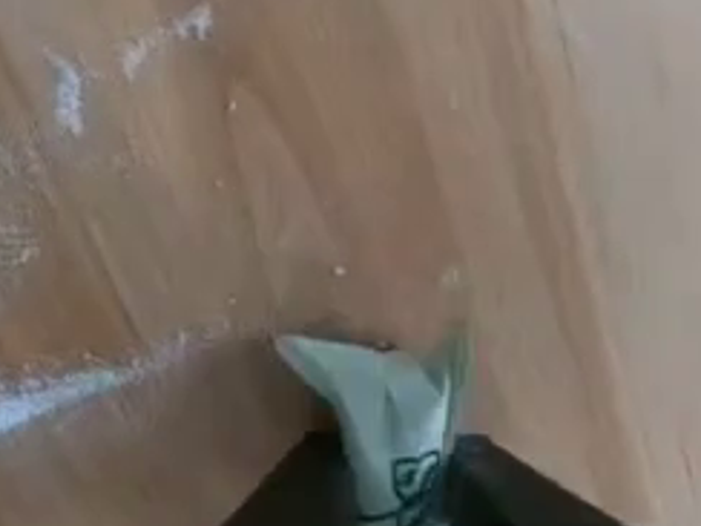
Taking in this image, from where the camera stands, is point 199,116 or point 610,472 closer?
point 199,116

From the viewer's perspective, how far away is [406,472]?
0.11m

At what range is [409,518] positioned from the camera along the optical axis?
0.11 m

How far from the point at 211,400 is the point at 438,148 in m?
0.04

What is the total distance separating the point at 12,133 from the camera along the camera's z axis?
9.5 cm

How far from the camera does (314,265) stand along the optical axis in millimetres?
104

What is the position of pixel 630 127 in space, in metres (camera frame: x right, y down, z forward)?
(0.031, -0.015, 0.106)

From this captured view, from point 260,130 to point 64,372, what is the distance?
1.37 inches

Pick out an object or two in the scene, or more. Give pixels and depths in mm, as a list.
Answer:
- tiny crinkled silvery grey-green packet (389, 464): 105 mm

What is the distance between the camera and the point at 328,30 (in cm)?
9.8

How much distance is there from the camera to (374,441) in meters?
0.10

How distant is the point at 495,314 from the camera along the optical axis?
110 millimetres

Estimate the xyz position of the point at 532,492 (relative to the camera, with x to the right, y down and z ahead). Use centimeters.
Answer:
(1.7, 2.2, 8.7)

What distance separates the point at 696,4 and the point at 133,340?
0.07 meters

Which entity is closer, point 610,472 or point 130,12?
point 130,12

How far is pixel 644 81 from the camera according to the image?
0.10 m
